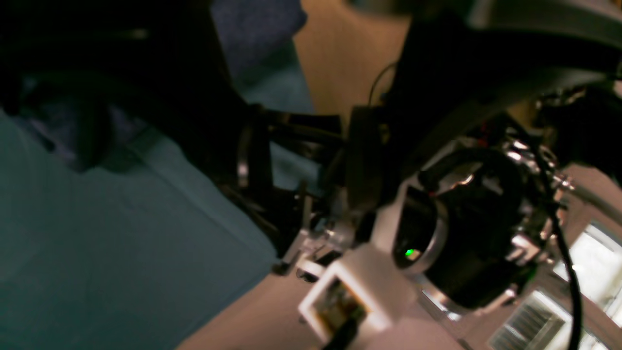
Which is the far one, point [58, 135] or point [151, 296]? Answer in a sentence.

Point [151, 296] sits farther back.

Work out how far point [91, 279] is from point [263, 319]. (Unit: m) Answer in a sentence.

The distance is about 0.36 metres.

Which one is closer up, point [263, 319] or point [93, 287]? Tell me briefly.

Closer: point [93, 287]

